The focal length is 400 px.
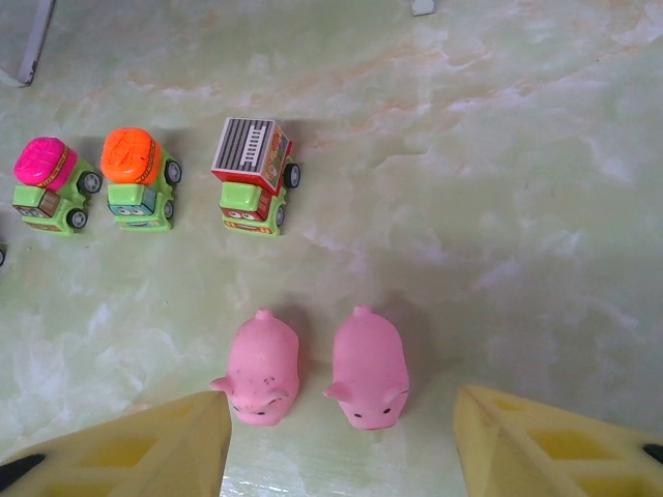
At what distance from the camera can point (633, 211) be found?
174mm

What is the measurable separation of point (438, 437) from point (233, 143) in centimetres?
15.8

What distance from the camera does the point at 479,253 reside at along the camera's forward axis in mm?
184

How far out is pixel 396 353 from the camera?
0.162m

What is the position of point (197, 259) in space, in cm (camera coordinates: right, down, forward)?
(-7.4, 0.5, 21.7)

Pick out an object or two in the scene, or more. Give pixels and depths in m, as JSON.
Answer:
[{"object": "magenta-topped truck", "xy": [47, 185], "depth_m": 0.221}, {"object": "stripe-roofed truck", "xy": [251, 174], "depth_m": 0.181}]

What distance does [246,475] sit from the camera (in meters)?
0.181

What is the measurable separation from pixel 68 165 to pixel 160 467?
0.223m

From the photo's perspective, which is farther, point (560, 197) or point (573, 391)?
point (560, 197)

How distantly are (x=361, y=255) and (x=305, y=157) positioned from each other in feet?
0.209

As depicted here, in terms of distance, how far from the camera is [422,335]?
0.180 metres

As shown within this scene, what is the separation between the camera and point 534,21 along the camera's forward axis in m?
0.209

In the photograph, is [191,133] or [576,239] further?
[191,133]

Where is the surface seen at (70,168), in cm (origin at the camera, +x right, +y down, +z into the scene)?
(-15.2, -4.7, 23.0)

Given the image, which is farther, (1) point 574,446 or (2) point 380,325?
(2) point 380,325

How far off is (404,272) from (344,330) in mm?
43

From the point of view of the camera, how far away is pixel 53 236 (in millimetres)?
245

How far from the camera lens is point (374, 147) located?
0.211 metres
